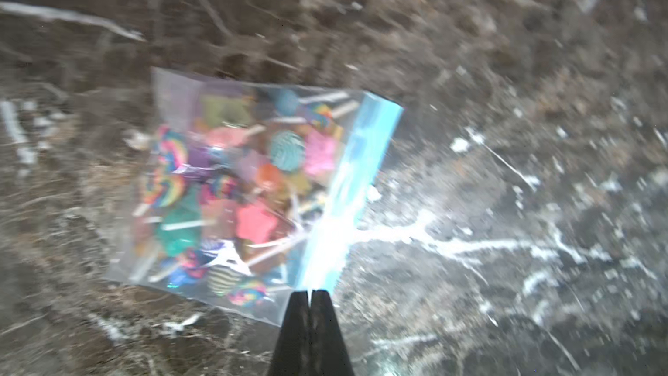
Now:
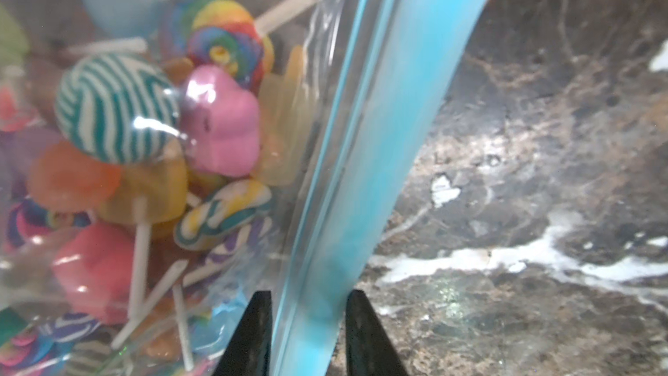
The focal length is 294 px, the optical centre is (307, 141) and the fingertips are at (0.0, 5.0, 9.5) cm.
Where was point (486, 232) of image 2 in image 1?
[393, 219]
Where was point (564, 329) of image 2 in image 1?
[431, 282]
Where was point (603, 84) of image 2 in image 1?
[435, 153]
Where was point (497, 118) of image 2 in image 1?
[395, 162]
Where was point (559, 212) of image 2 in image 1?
[423, 211]
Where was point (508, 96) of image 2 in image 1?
[400, 153]
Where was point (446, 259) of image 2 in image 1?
[373, 232]
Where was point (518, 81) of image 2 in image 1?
[403, 147]
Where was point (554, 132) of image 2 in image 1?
[418, 171]
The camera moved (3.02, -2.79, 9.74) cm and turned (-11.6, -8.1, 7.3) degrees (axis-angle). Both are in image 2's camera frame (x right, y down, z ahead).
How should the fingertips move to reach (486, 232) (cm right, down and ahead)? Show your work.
Same point in image 1: (393, 219)
Lens distortion: small
With the camera's turn undone = (393, 219) rotated by (11.6, 8.1, -7.3) degrees = (443, 146)
Parallax in y = 146 - 232 = -86 px
Pixels from centre = 146 - 141 = 5 px
Depth = (focal length · move down - pixels from centre · move ahead) / parallax = (294 · (-2.79) - 5 · 9.74) / (-86) = (-820.26 - 48.7) / (-86) = -868.96 / (-86) = 10.1 cm
Right of the camera ≈ 6.2 cm
Down from the camera ≈ 2.9 cm
Offset = (right, down, depth) - fingertips = (6.2, 2.9, 10.1) - (0.0, 5.0, 9.5) = (6.2, -2.1, 0.6) cm
Between the fingers? no
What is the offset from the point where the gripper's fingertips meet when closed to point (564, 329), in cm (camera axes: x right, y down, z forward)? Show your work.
Same point in image 1: (431, 282)
Lens distortion: small
With the camera's turn undone = (431, 282) rotated by (11.6, 8.1, -7.3) degrees = (486, 203)
Parallax in y = 203 - 329 = -126 px
Pixels from centre = 203 - 141 = 62 px
Depth = (focal length · move down - pixels from centre · move ahead) / parallax = (294 · (-2.79) - 62 · 9.74) / (-126) = (-820.26 - 603.88) / (-126) = -1424.14 / (-126) = 11.3 cm
Right of the camera ≈ 10.0 cm
Down from the camera ≈ 6.8 cm
Offset = (right, down, depth) - fingertips = (10.0, 6.8, 11.3) - (0.0, 5.0, 9.5) = (10.0, 1.8, 1.8) cm
Between the fingers? no
